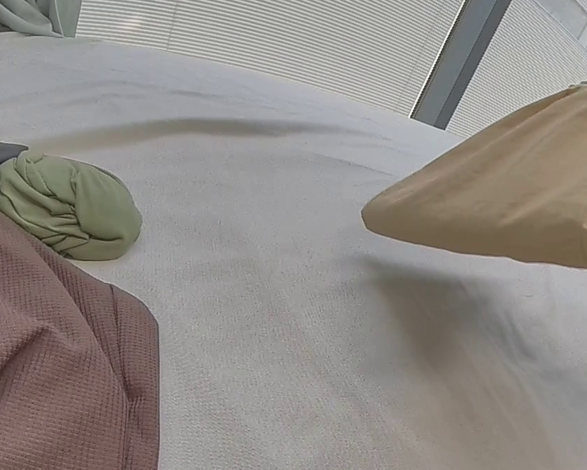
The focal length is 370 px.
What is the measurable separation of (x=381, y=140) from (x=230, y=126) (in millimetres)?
402

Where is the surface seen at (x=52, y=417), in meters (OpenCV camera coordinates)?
(-0.116, 0.078, 0.142)

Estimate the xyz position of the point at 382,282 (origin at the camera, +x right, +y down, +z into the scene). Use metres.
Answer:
(0.087, 0.045, 0.347)

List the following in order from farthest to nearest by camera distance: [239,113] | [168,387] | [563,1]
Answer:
[563,1] → [239,113] → [168,387]

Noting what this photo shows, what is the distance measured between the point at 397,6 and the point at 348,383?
139.1 centimetres

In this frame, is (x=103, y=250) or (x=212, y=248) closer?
(x=103, y=250)

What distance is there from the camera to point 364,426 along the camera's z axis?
20.8 cm

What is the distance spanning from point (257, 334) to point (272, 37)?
3.863 feet

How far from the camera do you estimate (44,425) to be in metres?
0.14

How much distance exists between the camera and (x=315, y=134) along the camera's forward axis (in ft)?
2.21

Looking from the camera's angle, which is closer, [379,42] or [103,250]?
[103,250]

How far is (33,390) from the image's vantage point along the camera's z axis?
0.15 metres

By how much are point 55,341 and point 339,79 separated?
1340 mm

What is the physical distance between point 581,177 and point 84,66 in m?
0.83

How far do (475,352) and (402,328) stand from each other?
0.08 metres

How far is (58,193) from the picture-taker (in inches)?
10.25

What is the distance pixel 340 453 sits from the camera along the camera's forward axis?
0.621 ft

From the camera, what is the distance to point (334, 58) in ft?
4.17

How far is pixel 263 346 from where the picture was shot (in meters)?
0.24

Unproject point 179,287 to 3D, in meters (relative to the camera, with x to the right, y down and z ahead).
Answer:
(-0.086, 0.037, 0.269)

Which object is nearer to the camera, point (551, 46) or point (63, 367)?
point (63, 367)

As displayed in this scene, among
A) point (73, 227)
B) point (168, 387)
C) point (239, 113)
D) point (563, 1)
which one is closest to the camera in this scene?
point (168, 387)

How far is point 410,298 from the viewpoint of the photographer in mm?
340
